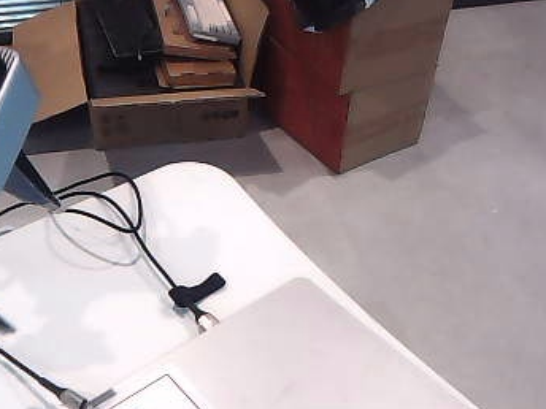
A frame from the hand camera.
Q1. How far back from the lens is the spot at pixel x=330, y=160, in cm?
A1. The camera is 186.6 cm from the spot at pixel x=330, y=160.

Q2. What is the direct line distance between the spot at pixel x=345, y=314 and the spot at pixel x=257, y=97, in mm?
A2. Estimated: 1398 mm.

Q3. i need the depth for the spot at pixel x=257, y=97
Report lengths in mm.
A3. I'd say 1886 mm.

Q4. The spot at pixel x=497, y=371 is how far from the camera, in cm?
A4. The camera is 139.4 cm from the spot at pixel x=497, y=371.

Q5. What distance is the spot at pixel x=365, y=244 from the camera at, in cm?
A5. Approximately 165.7 cm.

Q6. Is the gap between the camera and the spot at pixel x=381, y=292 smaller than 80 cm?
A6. no

